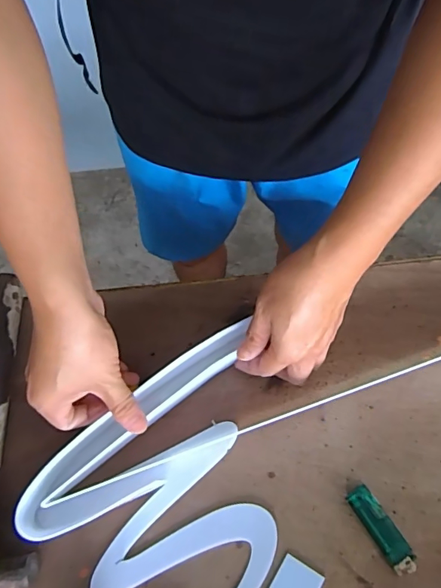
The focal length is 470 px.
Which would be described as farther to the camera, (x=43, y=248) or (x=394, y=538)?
(x=394, y=538)

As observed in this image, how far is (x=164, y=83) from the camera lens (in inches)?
18.07

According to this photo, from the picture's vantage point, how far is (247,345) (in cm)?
42.4

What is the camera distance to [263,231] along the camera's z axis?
1.359 m

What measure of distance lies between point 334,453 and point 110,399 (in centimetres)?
21.6

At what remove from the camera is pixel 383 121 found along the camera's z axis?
0.332 metres

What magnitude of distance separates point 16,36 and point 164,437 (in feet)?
1.131

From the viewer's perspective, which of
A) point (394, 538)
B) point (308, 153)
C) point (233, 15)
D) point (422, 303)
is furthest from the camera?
point (308, 153)

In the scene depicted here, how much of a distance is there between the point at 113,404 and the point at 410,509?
28.7 cm

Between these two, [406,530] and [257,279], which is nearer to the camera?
[406,530]

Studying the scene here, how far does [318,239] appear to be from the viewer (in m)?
0.356

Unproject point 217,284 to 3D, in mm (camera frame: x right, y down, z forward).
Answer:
(-2, -9, 521)

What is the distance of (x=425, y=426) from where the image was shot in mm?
439

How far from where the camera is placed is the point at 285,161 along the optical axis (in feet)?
1.846

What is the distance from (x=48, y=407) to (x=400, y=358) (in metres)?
0.336

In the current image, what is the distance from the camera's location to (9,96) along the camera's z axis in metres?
0.341

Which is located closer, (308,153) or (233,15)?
(233,15)

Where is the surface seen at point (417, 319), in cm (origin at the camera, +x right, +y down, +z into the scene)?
(20.9, 2.8, 48.2)

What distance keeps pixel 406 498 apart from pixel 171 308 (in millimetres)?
301

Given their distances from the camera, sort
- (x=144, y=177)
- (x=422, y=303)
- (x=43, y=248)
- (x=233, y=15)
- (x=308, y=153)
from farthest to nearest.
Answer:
(x=144, y=177) > (x=308, y=153) > (x=422, y=303) > (x=43, y=248) > (x=233, y=15)

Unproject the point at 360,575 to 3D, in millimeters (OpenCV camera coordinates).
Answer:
(125, 252, 396)

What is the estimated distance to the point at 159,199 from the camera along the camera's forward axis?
65.8cm

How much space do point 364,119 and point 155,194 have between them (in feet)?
0.943
